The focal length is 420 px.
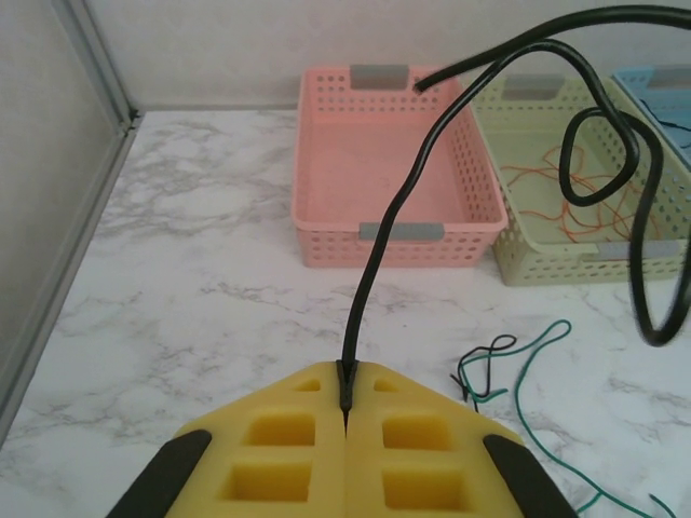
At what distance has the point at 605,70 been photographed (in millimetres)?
645

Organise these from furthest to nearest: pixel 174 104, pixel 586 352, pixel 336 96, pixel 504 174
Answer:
pixel 174 104
pixel 336 96
pixel 504 174
pixel 586 352

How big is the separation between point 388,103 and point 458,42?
135mm

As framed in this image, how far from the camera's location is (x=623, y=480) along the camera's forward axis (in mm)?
344

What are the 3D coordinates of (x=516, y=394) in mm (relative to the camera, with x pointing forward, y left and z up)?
(383, -158, -125)

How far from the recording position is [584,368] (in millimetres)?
401

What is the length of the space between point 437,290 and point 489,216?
0.095m

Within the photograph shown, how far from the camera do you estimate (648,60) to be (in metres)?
0.633

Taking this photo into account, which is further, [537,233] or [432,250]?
[537,233]

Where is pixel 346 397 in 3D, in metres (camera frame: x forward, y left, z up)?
(0.076, 0.000, -0.025)

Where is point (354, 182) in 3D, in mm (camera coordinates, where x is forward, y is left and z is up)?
(545, -14, 97)

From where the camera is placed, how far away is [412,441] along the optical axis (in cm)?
7.4

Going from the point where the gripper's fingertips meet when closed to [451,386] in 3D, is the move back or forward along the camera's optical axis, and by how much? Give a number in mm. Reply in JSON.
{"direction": "forward", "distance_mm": 294}

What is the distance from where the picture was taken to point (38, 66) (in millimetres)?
496

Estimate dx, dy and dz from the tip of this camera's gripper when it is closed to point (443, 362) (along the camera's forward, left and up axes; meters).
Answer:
(0.309, -0.095, -0.070)

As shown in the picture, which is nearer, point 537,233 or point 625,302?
point 625,302

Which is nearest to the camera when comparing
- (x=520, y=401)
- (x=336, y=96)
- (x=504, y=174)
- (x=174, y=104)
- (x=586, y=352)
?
(x=520, y=401)

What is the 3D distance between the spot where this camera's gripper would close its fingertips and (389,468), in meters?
0.038

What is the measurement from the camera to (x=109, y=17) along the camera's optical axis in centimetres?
57.0

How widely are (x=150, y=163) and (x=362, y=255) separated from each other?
0.336 metres

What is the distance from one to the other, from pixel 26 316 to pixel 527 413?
511 millimetres

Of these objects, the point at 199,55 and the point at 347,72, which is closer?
the point at 347,72

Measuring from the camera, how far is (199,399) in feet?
1.246

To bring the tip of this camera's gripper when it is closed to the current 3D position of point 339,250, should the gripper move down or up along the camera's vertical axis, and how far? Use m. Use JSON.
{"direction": "up", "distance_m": 0.037}

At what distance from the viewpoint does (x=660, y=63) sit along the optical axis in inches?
25.08

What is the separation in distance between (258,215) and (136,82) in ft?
1.107

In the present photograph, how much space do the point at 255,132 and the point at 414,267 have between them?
0.319 m
